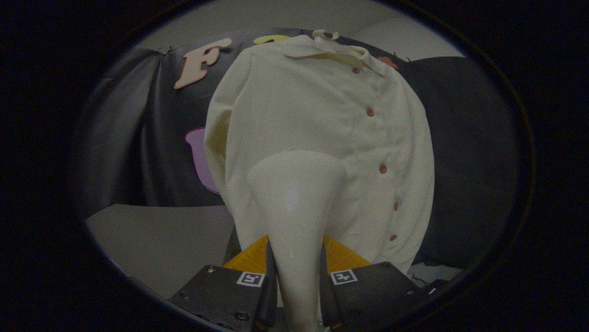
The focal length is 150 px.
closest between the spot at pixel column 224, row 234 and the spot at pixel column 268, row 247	spot at pixel column 268, row 247
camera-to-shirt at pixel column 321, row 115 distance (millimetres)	186
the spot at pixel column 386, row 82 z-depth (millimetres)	220
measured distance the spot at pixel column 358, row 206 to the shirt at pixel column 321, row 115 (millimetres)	154
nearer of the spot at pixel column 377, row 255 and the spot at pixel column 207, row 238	spot at pixel column 207, row 238
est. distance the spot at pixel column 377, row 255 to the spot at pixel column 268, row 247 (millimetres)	223
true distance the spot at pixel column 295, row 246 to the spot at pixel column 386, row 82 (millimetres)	360
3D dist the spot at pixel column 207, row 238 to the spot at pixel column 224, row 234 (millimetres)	29
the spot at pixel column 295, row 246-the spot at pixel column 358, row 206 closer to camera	spot at pixel column 295, row 246
